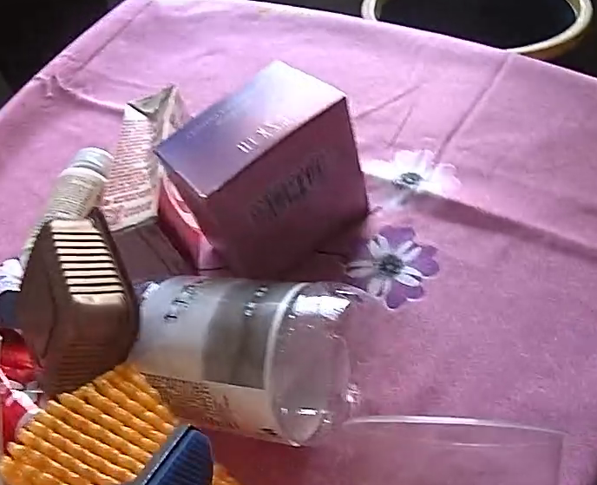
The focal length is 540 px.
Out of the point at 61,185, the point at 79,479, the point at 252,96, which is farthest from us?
the point at 61,185

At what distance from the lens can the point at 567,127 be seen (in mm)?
280

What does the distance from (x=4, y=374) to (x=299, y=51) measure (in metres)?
0.307

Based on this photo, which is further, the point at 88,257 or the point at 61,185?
the point at 61,185

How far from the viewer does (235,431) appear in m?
0.191

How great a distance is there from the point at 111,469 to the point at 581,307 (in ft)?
0.667

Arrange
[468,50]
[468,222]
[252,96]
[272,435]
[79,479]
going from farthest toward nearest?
[468,50]
[468,222]
[252,96]
[272,435]
[79,479]

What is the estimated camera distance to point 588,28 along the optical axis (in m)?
0.416

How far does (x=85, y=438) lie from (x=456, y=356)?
0.153m

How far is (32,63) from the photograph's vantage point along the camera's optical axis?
56.17 inches

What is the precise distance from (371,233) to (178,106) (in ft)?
0.504

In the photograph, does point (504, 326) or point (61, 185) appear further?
point (61, 185)

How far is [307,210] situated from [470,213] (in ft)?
0.274

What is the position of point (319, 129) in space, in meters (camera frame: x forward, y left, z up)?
(0.226, -0.008, 0.048)

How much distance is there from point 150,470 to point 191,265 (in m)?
0.191

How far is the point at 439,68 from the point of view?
1.124ft

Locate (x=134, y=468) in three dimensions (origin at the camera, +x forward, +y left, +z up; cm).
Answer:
(16.7, 6.0, -7.5)

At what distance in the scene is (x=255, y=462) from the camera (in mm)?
215

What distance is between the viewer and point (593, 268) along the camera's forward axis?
0.221m

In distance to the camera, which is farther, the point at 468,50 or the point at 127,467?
the point at 468,50

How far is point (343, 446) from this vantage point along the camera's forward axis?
8.17 inches

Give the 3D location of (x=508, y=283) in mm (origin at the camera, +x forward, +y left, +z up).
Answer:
(230, -96, -18)

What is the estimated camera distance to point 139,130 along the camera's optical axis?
299mm
